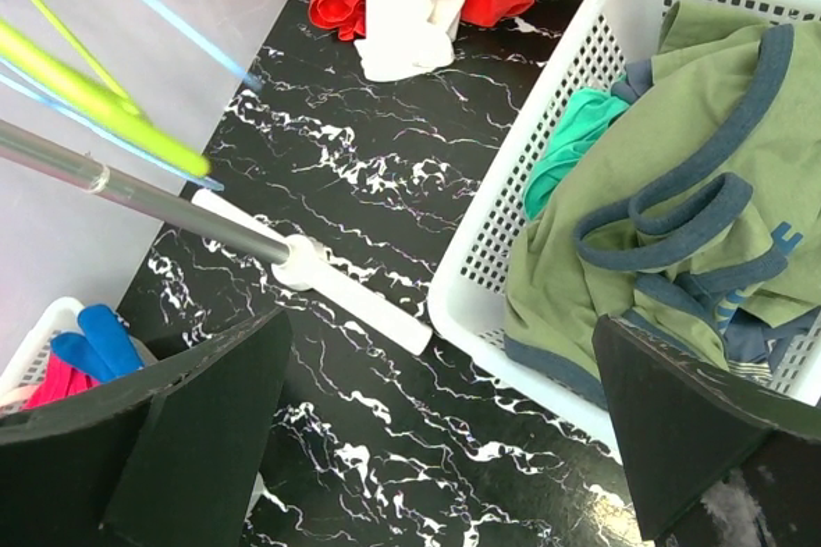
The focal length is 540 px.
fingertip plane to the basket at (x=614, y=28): 37.2 cm
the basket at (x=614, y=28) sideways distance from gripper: 14.4 cm to the right
